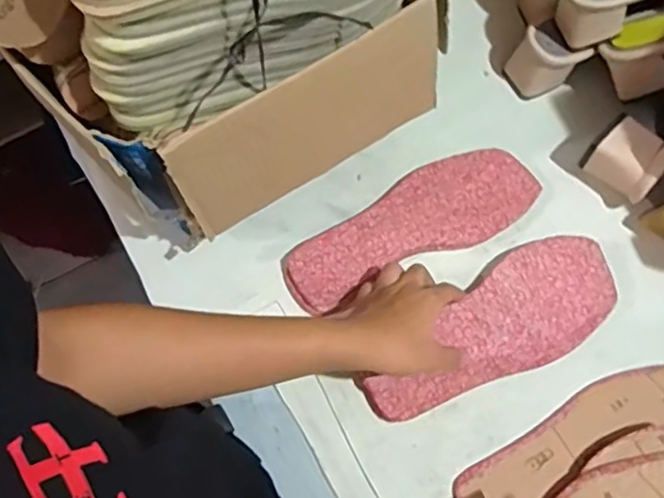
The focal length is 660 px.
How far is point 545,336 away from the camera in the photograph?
57.6 cm

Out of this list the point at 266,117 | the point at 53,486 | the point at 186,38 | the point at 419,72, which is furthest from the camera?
the point at 419,72

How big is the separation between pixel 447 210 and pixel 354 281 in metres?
0.113

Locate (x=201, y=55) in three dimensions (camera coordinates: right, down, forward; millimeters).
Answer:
(-87, -129, 435)

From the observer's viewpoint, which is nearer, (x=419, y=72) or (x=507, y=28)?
(x=419, y=72)

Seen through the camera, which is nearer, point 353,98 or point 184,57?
point 184,57

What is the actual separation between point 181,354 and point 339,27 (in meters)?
0.248

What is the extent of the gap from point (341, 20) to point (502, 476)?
1.257ft

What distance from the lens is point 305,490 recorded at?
1.788 ft

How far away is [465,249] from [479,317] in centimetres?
7.3

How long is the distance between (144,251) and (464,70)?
14.34 inches

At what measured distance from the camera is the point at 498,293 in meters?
0.587

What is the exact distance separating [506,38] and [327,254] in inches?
12.04

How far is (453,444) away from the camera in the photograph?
0.562 metres

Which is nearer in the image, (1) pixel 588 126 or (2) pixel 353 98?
(2) pixel 353 98

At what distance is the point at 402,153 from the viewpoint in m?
0.647

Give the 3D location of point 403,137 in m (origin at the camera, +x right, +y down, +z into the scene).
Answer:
(0.069, -0.109, 0.647)

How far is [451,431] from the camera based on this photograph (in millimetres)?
566

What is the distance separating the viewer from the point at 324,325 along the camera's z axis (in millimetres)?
459

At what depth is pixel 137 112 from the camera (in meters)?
0.463

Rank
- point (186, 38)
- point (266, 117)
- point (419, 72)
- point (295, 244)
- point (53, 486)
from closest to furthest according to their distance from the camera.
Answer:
point (53, 486) → point (186, 38) → point (266, 117) → point (419, 72) → point (295, 244)

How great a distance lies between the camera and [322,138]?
530 millimetres

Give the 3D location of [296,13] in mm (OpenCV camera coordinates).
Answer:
(-23, -152, 425)
